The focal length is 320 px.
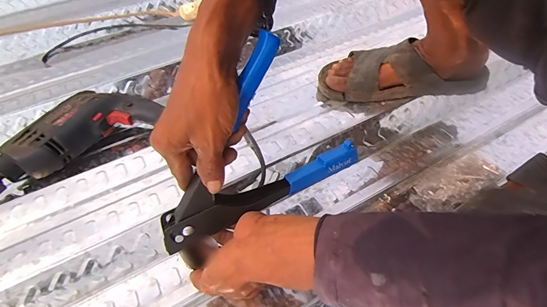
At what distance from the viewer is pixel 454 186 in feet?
1.497

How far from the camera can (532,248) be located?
0.624 feet

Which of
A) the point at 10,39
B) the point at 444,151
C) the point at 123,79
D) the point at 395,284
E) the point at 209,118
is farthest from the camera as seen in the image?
the point at 10,39

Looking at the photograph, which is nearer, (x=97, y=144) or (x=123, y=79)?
(x=97, y=144)

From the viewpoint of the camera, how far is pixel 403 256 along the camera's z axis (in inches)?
8.80

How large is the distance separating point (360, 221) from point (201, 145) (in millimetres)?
144

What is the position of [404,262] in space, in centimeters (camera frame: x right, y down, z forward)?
(9.1, 7.6, 22.2)

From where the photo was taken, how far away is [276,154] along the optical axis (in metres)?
0.467

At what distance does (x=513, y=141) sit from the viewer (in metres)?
0.518

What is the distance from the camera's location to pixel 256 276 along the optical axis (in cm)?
28.3

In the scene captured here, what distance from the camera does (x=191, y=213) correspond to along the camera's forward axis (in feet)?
1.067

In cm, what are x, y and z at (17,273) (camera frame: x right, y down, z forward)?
(-28.8, 13.5, 36.1)

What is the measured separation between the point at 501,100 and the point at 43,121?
2.604 feet

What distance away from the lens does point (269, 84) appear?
659mm

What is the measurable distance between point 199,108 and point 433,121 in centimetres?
45.2

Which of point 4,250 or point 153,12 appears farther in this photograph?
point 153,12

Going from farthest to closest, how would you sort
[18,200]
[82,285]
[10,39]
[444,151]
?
[10,39]
[444,151]
[18,200]
[82,285]

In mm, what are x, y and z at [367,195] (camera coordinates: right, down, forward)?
(137, 62, 469)

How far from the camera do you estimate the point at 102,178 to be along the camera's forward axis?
0.448 metres

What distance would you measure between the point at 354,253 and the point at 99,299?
32.1 cm

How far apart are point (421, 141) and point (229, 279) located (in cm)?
40.0

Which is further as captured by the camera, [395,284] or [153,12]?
[153,12]

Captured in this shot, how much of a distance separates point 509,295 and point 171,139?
255 mm
